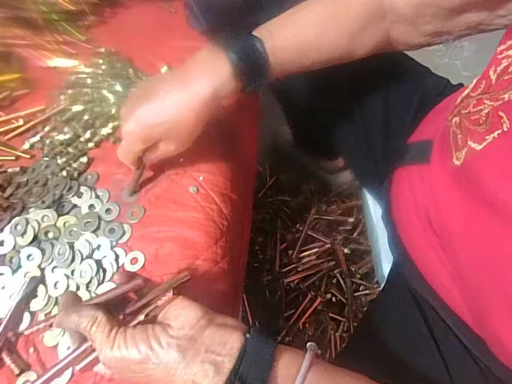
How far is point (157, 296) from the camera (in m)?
0.31
